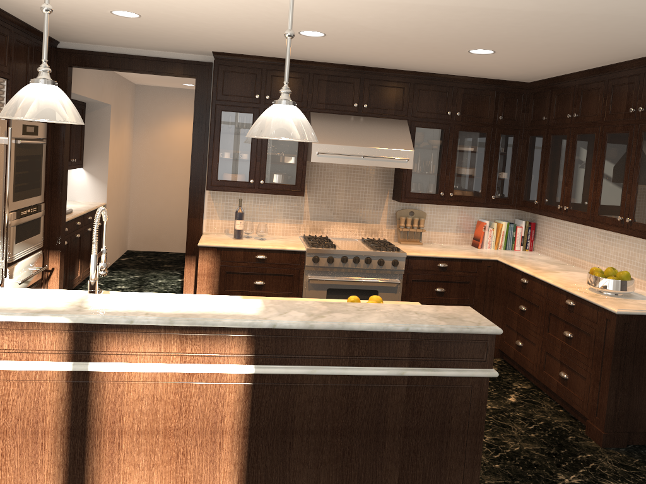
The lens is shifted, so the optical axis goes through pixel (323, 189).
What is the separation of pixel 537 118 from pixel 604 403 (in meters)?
2.67

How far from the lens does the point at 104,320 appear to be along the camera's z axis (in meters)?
2.09

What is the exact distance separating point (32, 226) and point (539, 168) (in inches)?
178

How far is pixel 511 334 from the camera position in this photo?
16.1 feet

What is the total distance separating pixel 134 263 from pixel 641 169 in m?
6.44

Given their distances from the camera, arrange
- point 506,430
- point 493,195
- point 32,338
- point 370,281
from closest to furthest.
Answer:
point 32,338
point 506,430
point 370,281
point 493,195

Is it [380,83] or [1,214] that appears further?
[380,83]

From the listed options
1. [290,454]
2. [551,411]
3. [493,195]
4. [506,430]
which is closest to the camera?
[290,454]

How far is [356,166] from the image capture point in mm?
5567

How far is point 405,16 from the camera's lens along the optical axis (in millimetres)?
3241

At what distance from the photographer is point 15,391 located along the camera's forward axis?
209 cm

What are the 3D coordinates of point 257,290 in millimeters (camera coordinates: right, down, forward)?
(-577, 898, 4925)

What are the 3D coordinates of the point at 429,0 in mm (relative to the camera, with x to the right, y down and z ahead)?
(556, -981, 2895)

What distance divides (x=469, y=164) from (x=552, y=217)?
927mm

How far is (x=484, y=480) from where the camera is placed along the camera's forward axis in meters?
3.12

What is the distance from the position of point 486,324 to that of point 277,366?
89 centimetres

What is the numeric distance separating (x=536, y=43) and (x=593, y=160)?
123 centimetres

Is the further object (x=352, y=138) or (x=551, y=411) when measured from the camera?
(x=352, y=138)

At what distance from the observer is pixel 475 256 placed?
17.0ft

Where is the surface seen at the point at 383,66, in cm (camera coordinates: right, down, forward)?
(55, -113, 512)

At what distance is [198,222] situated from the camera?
5385 mm

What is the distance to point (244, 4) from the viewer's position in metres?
3.24

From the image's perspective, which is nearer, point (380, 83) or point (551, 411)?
point (551, 411)
